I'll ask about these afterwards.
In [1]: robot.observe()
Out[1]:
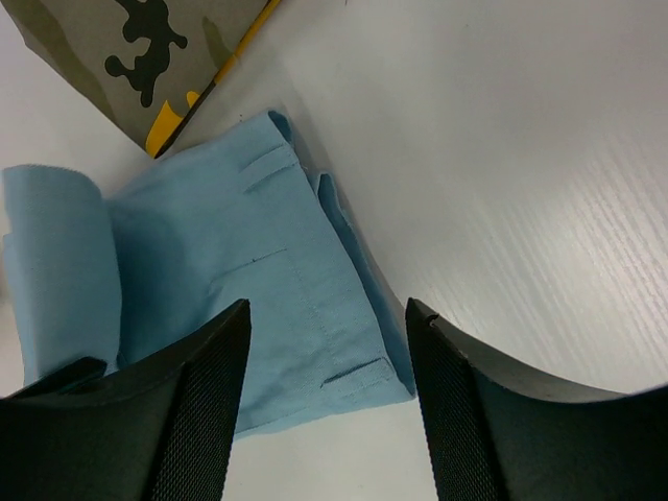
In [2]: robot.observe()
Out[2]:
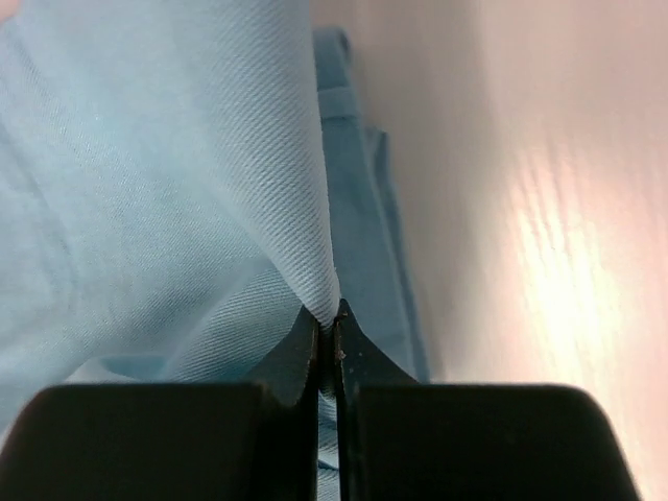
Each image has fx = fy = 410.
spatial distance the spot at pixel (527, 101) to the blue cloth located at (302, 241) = 13 centimeters
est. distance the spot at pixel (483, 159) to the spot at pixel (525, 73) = 4 centimeters
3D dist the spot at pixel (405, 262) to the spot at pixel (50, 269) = 22 centimeters
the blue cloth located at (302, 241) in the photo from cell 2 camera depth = 12 centimeters
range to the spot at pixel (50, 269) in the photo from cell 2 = 26 centimeters
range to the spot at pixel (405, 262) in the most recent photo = 21 centimeters
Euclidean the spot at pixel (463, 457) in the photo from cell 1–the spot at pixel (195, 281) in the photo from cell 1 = 26 centimeters
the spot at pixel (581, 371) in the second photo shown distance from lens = 21 centimeters
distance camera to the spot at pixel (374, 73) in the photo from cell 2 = 20 centimeters
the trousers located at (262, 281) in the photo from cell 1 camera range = 29 centimeters
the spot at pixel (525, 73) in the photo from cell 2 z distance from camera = 18 centimeters
